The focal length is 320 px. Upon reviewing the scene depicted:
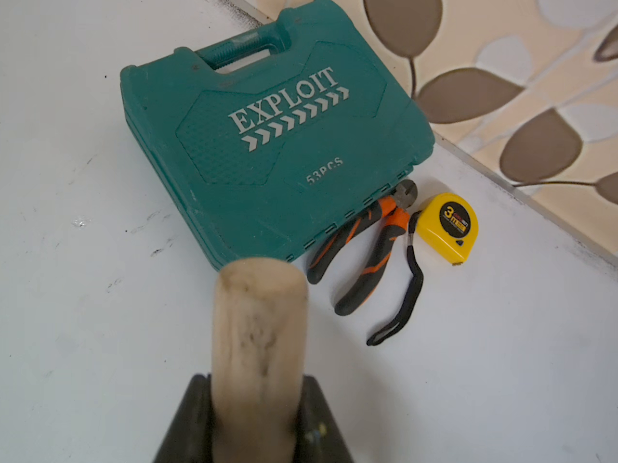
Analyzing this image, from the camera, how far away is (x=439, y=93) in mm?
392

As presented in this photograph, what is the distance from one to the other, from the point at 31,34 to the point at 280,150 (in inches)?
10.44

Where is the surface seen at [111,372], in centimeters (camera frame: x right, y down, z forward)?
(-14.6, 9.8, 22.2)

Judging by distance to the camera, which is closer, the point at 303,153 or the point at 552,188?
the point at 303,153

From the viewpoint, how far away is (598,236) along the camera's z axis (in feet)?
1.541

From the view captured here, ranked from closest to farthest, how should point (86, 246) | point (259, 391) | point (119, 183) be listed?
point (259, 391)
point (86, 246)
point (119, 183)

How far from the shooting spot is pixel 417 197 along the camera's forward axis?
36.7 centimetres

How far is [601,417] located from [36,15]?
66.8 centimetres

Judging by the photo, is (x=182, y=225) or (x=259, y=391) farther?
(x=182, y=225)

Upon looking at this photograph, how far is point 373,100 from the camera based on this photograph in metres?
0.312

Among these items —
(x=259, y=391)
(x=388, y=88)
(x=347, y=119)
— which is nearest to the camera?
(x=259, y=391)

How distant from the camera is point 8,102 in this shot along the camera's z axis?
0.774 feet

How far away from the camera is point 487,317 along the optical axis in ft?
1.192

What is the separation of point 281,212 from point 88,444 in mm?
203

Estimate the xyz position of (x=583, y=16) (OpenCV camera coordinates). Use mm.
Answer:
(219, -165, 295)

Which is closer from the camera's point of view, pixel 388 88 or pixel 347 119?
pixel 347 119

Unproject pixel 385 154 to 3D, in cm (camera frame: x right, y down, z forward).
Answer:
(6.5, -6.5, 29.9)

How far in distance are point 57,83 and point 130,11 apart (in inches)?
4.36

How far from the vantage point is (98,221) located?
9.56 inches

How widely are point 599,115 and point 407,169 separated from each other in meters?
0.196

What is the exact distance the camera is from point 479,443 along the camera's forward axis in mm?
323

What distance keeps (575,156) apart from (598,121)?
45mm

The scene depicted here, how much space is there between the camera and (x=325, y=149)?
276 millimetres
